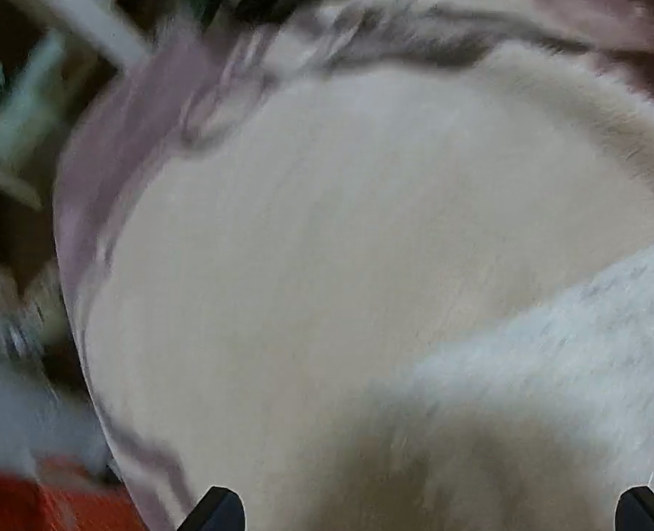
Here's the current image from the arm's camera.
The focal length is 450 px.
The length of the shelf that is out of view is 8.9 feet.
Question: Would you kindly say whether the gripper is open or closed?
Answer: Open

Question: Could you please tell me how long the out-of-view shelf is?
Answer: 8.9 feet

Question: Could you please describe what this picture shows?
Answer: A slightly blurry close view shows soft, fuzzy cream fabric with a mauve patterned border, a whitish fuzzy area at the lower right, two dark gripper tips at the bottom edge, and some clutter with a bit of red at the left.

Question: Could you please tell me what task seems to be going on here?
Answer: Possibly handling soft fabric

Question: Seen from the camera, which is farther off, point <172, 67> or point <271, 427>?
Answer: point <172, 67>

